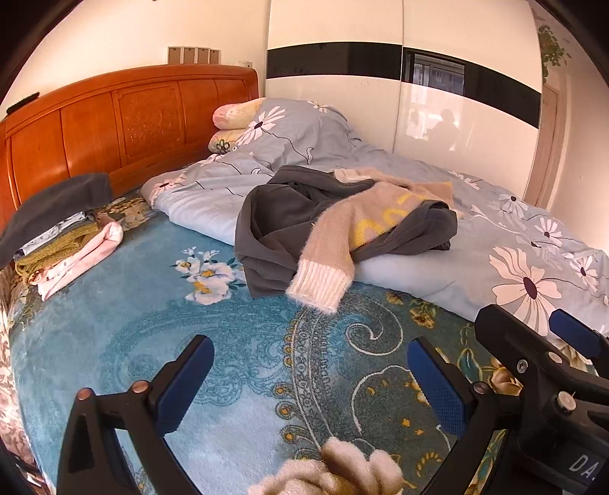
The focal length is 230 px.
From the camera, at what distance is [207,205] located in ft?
1.569

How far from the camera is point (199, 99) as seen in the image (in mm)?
922

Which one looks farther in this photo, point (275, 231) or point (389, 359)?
point (275, 231)

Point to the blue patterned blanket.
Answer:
[114,343]

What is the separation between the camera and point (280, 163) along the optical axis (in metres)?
0.768

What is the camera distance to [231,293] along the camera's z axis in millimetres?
348

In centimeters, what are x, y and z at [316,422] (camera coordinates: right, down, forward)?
(0.8, 15.6, 19.9)

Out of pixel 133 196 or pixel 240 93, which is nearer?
pixel 133 196

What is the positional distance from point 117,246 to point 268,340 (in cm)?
49.5

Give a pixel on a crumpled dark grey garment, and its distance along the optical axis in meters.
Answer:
(267, 229), 0.365 meters

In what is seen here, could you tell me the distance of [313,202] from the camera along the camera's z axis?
419 millimetres

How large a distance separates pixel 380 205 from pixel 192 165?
0.662 meters

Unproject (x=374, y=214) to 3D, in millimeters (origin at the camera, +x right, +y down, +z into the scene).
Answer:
(106, -86, 359)

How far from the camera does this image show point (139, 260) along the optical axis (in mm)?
409

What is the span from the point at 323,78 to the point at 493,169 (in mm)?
1338

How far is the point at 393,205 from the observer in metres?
0.384

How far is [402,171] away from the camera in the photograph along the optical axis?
0.877 meters

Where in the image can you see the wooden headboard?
(114,122)

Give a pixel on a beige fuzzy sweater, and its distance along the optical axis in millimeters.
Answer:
[343, 236], 316 millimeters

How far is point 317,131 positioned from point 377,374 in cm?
95.3

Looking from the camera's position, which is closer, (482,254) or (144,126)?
(482,254)
